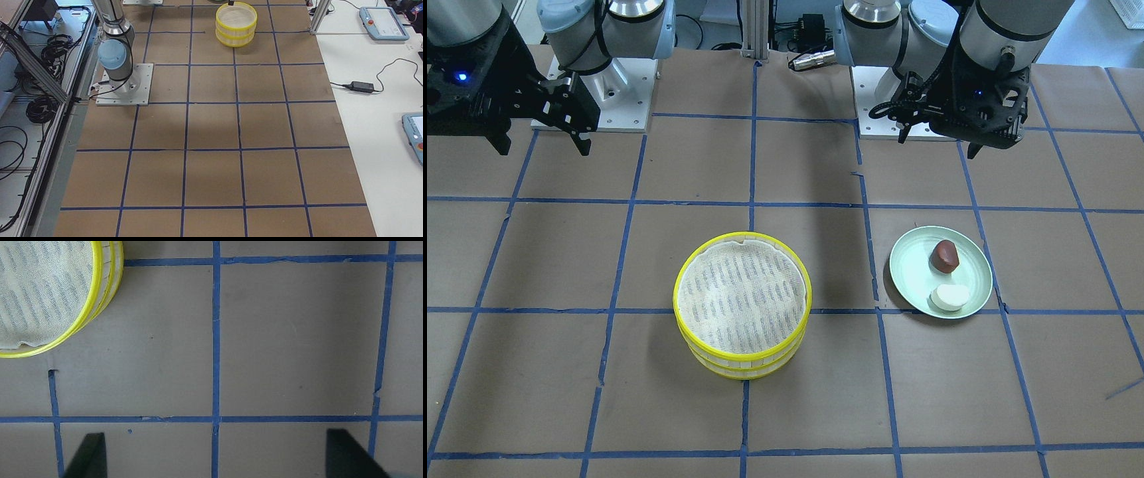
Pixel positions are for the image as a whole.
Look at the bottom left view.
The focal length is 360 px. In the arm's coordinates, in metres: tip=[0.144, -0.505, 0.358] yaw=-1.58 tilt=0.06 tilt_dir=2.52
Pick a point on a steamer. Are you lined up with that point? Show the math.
Steamer: pixel (13, 254)
Spot straight below the gripper: (204, 314)
Offset right in the picture ≈ -0.219 m
Offset up in the picture ≈ 0.087 m
Picture right, in the arm's axes = (cos(yaw), sin(yaw)) = (cos(-1.58), sin(-1.58)) = (-0.009, -1.000)
Picture up, in the arm's axes = (-sin(yaw), cos(yaw)) = (1.000, -0.009)
Move = offset right · picture right + offset up · picture up = -0.219 · (-0.009, -1.000) + 0.087 · (1.000, -0.009) = (0.089, 0.218) m
New position = tip + move = (0.144, -0.505) + (0.089, 0.218) = (0.233, -0.287) m
Distance to move = √(0.089² + 0.218²) = 0.235 m
Lined up (within 0.02 m)? 0.235 ≥ 0.02, so no
